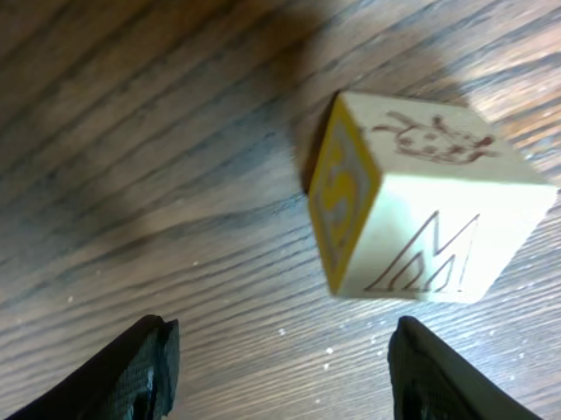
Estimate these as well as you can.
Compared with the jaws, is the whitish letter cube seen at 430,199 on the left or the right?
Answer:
right
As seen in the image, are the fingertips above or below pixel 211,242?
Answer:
below
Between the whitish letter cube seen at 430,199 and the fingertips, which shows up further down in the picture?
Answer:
the fingertips
